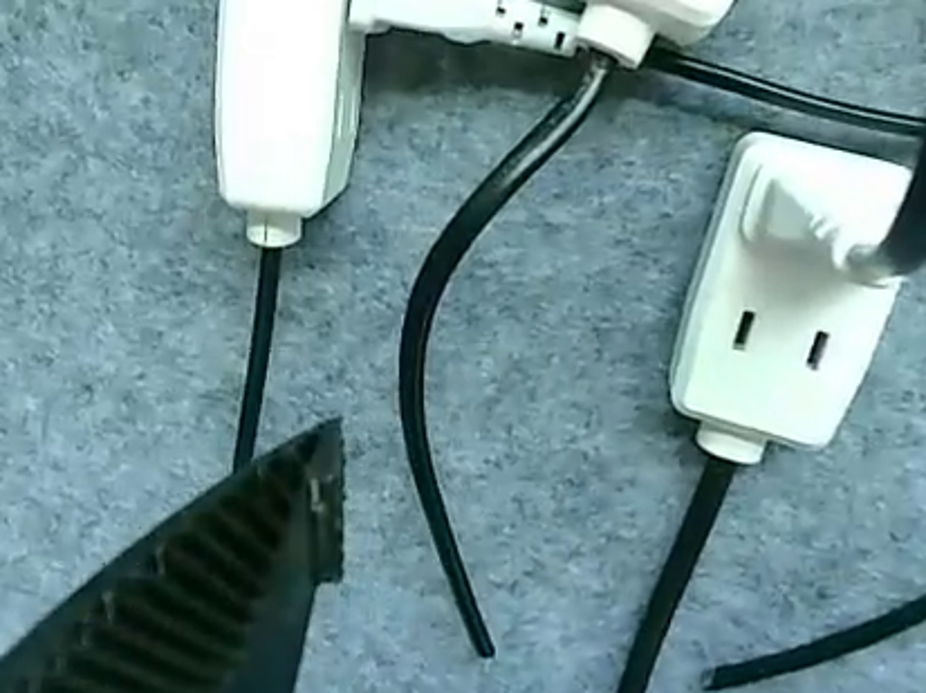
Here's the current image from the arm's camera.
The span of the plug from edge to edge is 3.0 centimeters.
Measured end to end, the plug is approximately 5.4 centimeters.
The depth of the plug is 14.1 centimeters.
